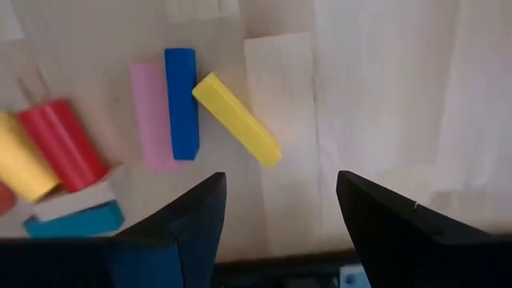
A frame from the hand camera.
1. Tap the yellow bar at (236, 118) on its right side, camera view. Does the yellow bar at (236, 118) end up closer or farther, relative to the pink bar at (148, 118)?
closer
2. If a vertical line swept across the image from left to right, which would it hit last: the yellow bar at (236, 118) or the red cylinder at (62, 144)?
the yellow bar
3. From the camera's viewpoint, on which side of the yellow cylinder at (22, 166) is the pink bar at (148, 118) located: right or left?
right
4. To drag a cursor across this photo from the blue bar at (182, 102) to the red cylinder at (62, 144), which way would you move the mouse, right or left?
left
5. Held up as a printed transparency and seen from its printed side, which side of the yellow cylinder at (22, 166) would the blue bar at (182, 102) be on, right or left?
right
